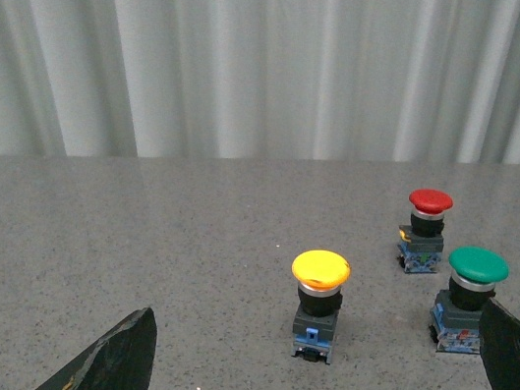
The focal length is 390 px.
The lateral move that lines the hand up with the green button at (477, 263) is 5 inches to the right.
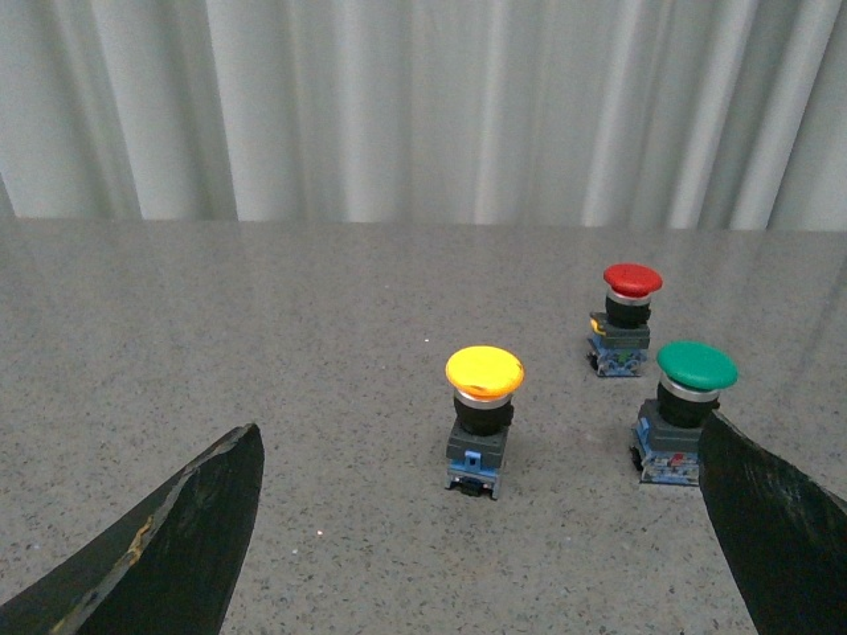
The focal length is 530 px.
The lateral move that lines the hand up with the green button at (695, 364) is 5 inches to the right.
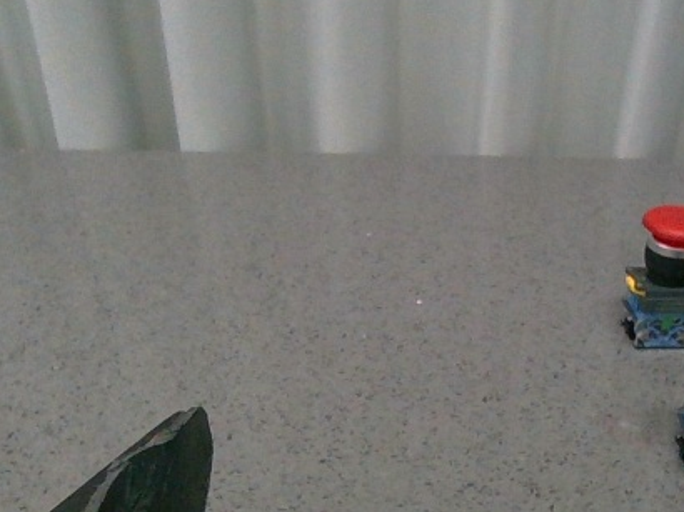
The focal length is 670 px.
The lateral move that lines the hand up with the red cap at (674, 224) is 5 inches to the right.
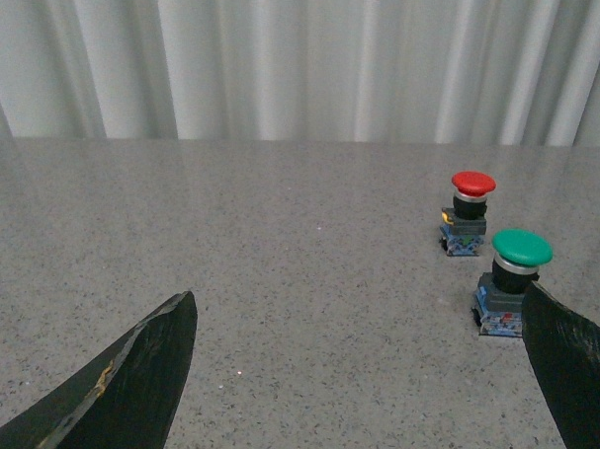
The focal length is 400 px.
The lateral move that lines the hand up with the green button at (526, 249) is 5 inches to the right.
